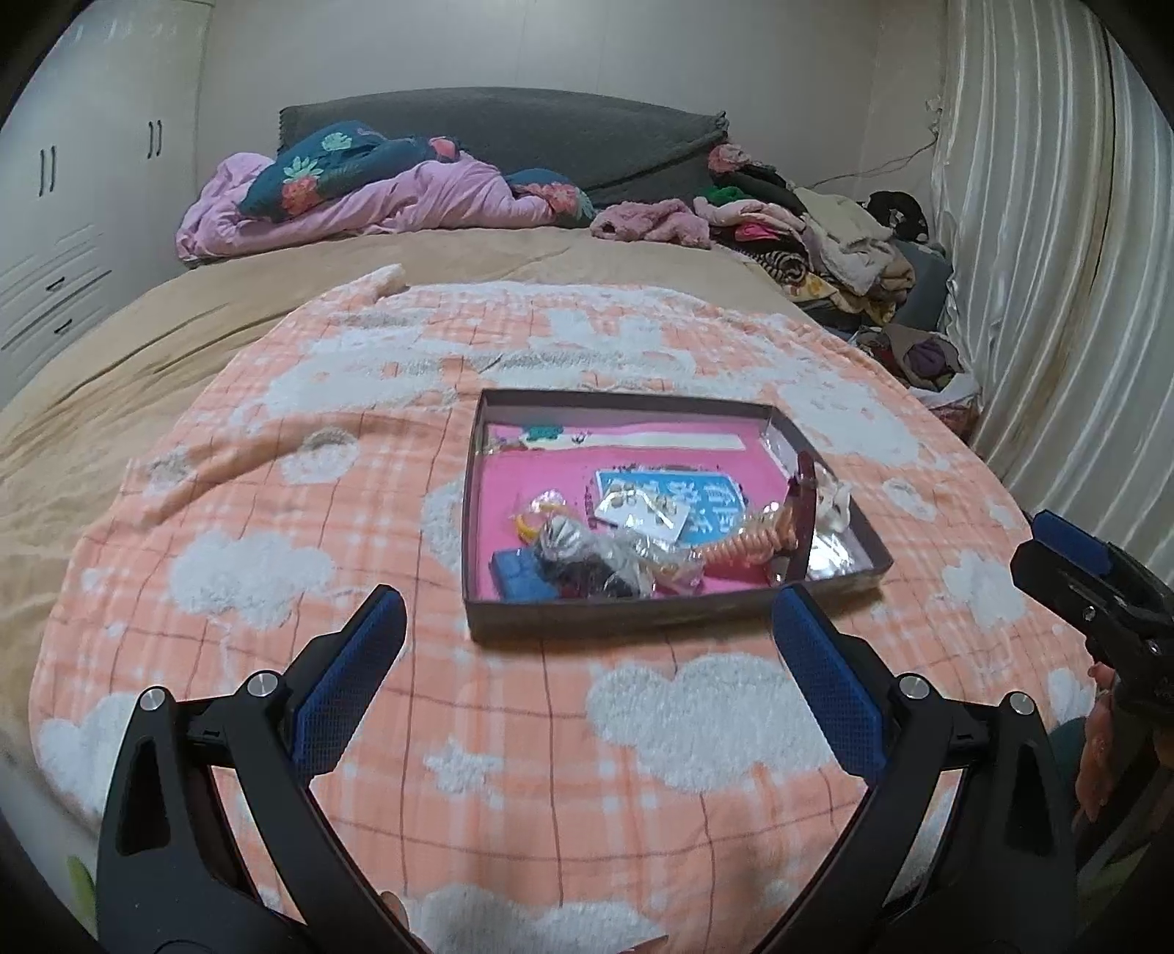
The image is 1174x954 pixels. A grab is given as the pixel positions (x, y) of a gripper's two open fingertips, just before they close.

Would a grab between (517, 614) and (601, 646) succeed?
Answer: No

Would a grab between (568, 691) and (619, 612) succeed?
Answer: No

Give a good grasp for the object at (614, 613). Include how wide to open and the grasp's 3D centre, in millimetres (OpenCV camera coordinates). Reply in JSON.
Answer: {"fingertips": [[545, 669], [595, 593]], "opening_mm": 60, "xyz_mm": [-8, 93, 248]}

